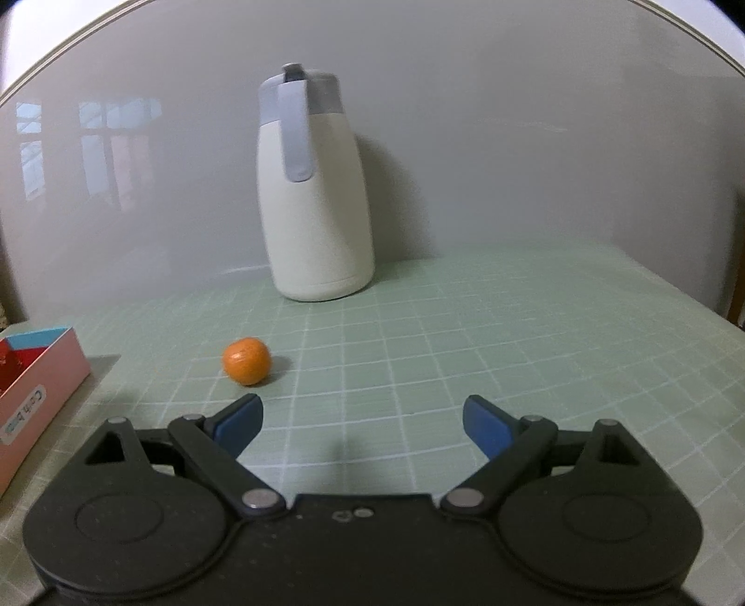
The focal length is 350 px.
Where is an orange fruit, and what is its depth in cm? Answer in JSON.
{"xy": [247, 358], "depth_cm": 24.6}
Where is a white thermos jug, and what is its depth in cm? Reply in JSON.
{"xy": [308, 169], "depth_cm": 28.4}
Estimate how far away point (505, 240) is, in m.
0.488
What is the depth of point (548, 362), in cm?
24.1
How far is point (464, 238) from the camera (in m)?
0.487
